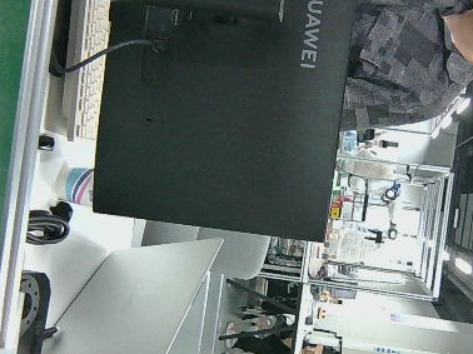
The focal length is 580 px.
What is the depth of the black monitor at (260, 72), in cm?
76.2
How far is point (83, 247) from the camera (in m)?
0.900
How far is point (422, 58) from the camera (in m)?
1.258
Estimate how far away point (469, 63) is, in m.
1.268
